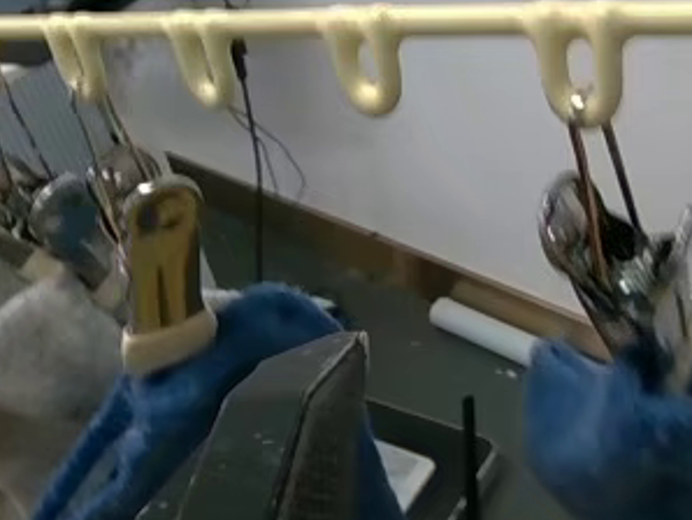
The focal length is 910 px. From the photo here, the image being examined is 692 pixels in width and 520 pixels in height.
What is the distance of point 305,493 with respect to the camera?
76mm

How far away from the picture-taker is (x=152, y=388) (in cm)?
22.2

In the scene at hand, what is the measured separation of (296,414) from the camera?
81 mm

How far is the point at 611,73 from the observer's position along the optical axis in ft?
0.65

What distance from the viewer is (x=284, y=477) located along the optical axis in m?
0.07

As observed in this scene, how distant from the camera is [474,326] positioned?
1329 mm
